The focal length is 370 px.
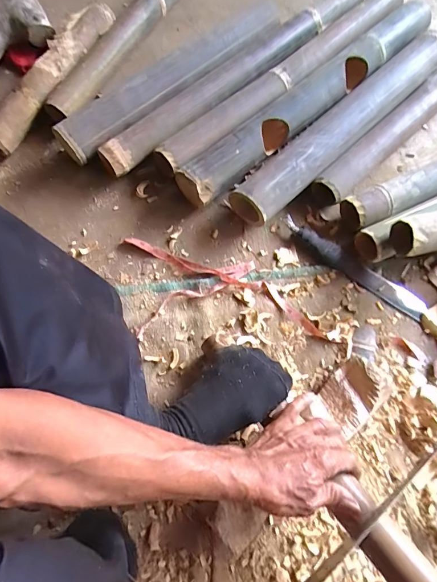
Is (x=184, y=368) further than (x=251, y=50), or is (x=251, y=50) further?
(x=251, y=50)

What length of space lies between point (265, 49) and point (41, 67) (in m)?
0.394

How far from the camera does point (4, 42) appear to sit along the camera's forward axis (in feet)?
2.183

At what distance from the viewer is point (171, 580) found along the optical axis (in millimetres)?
496

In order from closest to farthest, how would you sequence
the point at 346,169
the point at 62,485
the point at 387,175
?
1. the point at 62,485
2. the point at 346,169
3. the point at 387,175

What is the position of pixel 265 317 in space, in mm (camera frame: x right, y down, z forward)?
(73, 41, 592)

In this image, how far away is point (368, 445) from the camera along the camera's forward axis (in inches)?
21.81

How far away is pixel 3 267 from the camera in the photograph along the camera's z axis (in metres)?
0.256

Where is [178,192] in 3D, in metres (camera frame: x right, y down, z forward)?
(-0.069, -0.171, 0.638)

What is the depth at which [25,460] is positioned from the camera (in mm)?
272

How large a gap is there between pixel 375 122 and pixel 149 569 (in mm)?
753

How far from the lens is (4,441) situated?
262mm

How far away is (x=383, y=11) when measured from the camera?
0.672 m

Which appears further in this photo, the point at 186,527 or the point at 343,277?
the point at 343,277

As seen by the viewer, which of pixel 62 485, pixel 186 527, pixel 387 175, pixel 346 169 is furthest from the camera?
pixel 387 175

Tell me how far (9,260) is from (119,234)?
14.64 inches

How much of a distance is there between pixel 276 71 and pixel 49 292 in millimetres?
564

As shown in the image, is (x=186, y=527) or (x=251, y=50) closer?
(x=186, y=527)

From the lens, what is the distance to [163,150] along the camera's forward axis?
59.7 cm

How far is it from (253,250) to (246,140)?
6.94 inches

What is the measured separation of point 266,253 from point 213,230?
0.099 m

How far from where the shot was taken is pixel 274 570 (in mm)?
505

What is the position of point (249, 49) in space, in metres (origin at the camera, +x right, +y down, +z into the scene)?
(0.054, -0.427, 0.645)
